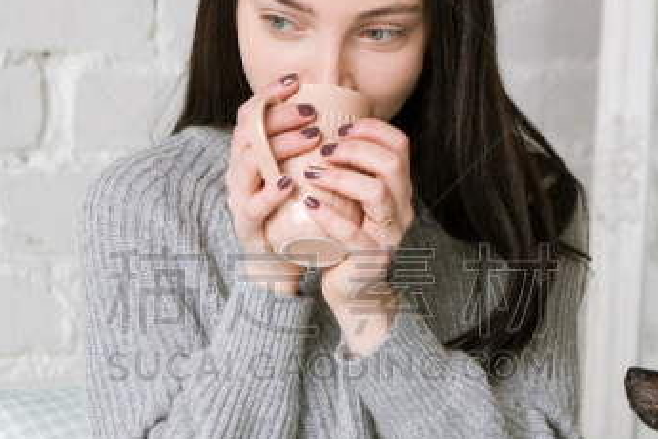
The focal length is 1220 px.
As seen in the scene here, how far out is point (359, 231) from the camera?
963mm

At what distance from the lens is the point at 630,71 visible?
1868mm

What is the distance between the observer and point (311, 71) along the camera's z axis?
3.38 feet

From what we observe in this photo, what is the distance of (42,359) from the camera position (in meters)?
1.61

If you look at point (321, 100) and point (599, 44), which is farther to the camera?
point (599, 44)

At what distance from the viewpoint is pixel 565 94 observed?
6.60 feet

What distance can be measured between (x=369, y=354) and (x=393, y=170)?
0.54 ft

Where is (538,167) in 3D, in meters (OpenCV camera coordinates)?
(0.22, -0.05, 1.28)

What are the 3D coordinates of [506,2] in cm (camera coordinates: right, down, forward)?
(28, -34, 194)

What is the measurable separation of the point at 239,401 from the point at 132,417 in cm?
10

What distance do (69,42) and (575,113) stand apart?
855 millimetres

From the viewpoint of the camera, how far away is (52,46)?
5.25ft

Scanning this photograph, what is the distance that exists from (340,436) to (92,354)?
0.23 metres

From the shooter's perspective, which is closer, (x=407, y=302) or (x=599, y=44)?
(x=407, y=302)

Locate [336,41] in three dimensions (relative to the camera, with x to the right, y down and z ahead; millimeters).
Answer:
(6, -148, 1031)

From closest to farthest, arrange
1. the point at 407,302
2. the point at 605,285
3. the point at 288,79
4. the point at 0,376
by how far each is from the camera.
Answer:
1. the point at 288,79
2. the point at 407,302
3. the point at 0,376
4. the point at 605,285

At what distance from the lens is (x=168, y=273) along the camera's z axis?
1.07 m

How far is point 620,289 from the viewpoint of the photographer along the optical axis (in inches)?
73.0

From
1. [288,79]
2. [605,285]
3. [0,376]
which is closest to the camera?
[288,79]

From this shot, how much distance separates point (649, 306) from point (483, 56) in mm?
804

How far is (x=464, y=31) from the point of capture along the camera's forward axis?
1.16 metres

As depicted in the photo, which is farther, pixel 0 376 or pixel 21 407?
pixel 0 376

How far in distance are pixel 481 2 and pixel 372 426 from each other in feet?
1.34
